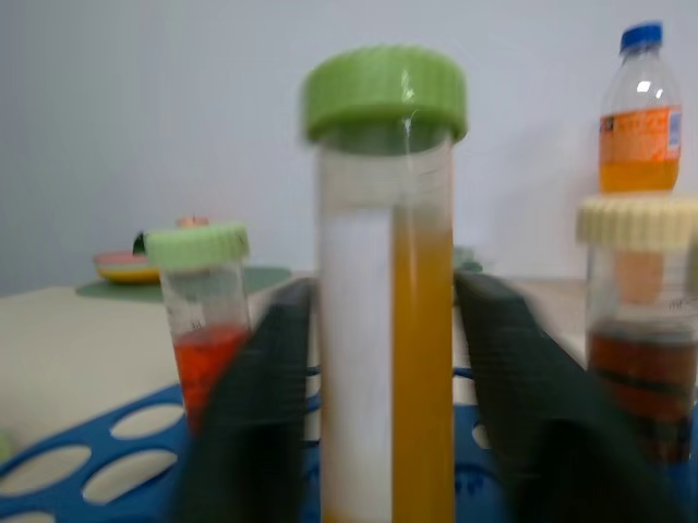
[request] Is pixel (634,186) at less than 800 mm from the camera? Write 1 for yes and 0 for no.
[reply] 1
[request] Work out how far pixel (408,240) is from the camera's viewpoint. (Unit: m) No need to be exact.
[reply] 0.08 m
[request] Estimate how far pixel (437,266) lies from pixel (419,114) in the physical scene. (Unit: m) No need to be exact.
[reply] 0.03 m
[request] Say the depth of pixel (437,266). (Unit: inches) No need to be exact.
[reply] 3 in
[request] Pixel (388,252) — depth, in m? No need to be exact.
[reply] 0.08 m
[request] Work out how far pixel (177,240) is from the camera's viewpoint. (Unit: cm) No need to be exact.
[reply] 14 cm
